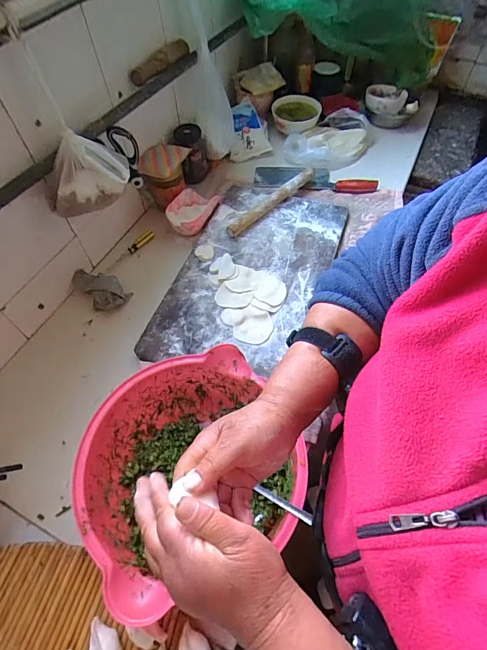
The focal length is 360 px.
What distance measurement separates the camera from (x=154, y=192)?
0.834 metres

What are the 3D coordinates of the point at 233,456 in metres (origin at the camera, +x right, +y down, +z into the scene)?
(-0.008, 0.110, 0.305)

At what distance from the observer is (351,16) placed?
1120 mm

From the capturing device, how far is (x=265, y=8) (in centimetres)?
115.5

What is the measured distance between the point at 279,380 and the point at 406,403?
0.429 feet

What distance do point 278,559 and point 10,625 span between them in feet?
1.269

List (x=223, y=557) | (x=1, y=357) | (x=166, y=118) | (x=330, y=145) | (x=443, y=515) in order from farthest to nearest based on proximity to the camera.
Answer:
1. (x=330, y=145)
2. (x=166, y=118)
3. (x=1, y=357)
4. (x=223, y=557)
5. (x=443, y=515)

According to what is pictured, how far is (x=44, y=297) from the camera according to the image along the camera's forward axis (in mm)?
683

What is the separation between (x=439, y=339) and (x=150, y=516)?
26.6 centimetres

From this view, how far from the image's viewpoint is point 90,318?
705 millimetres

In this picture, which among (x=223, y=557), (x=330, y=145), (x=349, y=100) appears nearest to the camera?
(x=223, y=557)

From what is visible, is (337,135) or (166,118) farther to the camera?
(337,135)

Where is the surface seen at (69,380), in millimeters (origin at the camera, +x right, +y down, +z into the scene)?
(-303, 96, 635)

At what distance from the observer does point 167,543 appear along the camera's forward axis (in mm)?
279

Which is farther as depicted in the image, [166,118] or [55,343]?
[166,118]

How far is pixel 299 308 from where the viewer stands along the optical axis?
68.9 cm

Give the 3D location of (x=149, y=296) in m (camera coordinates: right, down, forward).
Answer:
(-0.193, -0.059, 0.749)

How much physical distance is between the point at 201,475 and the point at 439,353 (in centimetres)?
20.4

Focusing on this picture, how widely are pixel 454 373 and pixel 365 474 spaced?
9.5 cm

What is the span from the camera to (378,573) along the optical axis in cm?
23.8

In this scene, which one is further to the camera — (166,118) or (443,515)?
(166,118)

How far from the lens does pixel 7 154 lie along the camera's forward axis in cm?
55.1

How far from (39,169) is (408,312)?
566mm
